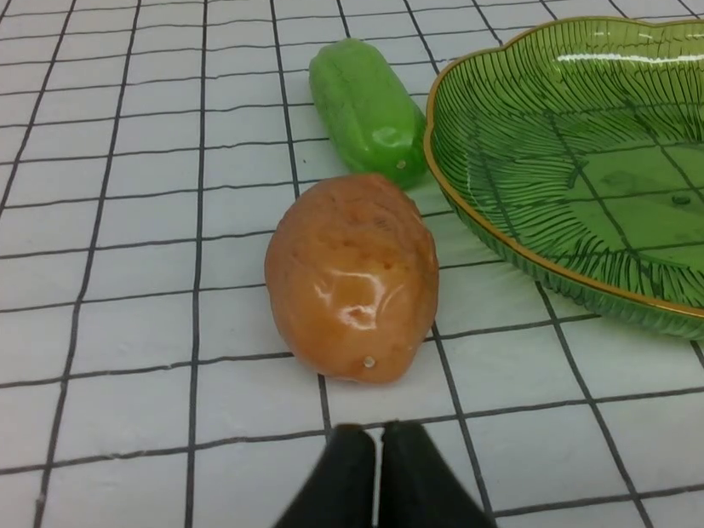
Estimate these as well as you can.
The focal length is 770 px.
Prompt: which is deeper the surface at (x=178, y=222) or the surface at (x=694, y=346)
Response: surface at (x=178, y=222)

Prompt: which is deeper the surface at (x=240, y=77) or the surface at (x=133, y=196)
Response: surface at (x=240, y=77)

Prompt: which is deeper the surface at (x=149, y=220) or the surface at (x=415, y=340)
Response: surface at (x=149, y=220)

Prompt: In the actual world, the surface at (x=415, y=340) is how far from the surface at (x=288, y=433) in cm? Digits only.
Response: 5.6

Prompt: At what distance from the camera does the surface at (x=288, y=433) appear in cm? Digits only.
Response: 26.8

